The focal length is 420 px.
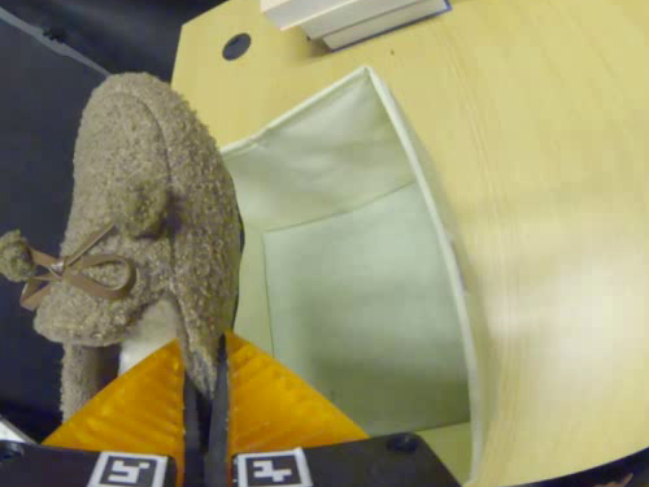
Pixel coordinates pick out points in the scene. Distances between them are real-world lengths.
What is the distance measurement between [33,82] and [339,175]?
32.67 inches

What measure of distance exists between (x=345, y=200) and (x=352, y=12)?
25.0 centimetres

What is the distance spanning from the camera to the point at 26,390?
0.840m

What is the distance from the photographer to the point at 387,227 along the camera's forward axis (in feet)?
1.345

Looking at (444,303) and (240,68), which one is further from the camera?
(240,68)

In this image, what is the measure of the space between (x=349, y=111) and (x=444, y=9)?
0.287 metres

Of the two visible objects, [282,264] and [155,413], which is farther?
[282,264]

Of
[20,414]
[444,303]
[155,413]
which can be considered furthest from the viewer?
[20,414]

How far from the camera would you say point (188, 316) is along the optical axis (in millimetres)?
124

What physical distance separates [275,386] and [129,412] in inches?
1.59

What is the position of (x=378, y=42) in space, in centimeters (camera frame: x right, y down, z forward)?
(8.2, -27.7, 47.5)

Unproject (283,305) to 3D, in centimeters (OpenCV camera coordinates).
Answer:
(-4.0, 7.5, 44.0)

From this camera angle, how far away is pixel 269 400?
10.6cm

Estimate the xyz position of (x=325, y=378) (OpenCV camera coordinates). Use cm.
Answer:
(0.8, 14.9, 39.6)

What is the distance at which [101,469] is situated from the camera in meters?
0.062

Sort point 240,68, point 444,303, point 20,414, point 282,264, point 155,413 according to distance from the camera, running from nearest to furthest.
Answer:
point 155,413, point 444,303, point 282,264, point 240,68, point 20,414

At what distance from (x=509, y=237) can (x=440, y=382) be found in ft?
0.495

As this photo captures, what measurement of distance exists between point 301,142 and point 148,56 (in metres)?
0.711

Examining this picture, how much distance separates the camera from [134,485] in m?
0.060

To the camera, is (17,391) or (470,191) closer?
(470,191)

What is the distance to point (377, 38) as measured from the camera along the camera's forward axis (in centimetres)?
47.7

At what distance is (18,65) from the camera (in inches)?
27.07

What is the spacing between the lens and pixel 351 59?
490mm
